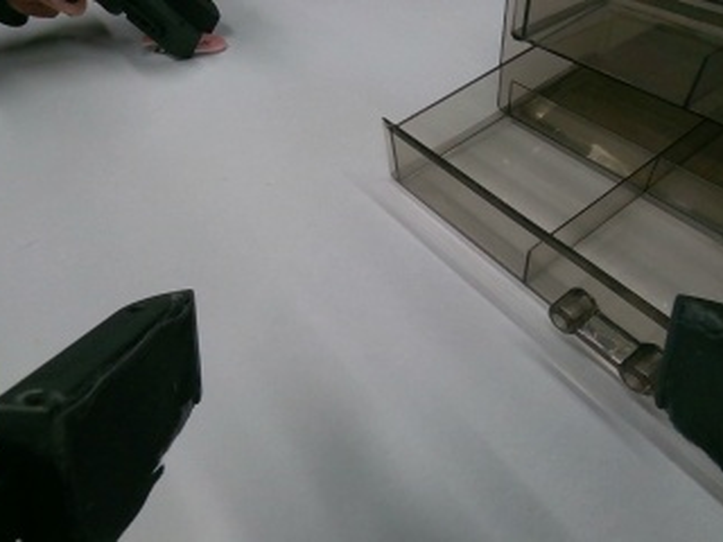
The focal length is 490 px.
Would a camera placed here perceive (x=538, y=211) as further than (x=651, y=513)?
Yes

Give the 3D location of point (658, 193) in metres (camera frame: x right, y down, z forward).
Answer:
(0.115, -0.030, 0.185)

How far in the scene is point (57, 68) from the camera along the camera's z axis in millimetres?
330

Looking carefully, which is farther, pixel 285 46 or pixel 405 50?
pixel 285 46

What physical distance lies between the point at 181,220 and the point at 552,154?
0.540 feet

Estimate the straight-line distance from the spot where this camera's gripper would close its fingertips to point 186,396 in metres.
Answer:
0.053

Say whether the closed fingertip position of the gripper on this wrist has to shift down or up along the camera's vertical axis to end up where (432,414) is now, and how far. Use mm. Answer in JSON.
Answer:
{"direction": "down", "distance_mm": 37}

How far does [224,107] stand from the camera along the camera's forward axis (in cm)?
27.1

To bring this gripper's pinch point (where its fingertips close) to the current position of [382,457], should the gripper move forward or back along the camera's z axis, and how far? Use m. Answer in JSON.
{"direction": "forward", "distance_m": 0.031}

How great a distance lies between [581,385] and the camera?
0.147 m

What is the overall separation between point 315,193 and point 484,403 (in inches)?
4.59

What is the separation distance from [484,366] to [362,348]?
0.132 ft

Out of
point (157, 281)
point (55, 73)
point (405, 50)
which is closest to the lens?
point (157, 281)

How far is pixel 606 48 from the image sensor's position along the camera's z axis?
0.172 meters

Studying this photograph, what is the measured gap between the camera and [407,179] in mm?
204

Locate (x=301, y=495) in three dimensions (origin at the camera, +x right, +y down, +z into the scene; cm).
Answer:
(-1.7, 6.4, 13.9)

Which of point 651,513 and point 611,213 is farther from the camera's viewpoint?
point 611,213

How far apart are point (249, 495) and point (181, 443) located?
0.095 ft

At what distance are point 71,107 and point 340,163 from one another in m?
0.182

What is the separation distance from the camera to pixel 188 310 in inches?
3.19

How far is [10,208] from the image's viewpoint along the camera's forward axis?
242 mm

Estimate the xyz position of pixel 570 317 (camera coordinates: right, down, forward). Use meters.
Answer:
(0.062, 0.014, 0.143)

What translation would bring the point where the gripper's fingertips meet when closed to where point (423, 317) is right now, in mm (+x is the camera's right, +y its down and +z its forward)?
(9, 10, 58)

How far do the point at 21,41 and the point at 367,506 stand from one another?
414 millimetres

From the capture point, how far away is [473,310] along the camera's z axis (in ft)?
0.553

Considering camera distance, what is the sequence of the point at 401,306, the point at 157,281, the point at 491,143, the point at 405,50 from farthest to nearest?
the point at 405,50 > the point at 491,143 > the point at 157,281 > the point at 401,306

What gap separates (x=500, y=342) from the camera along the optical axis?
0.160 m
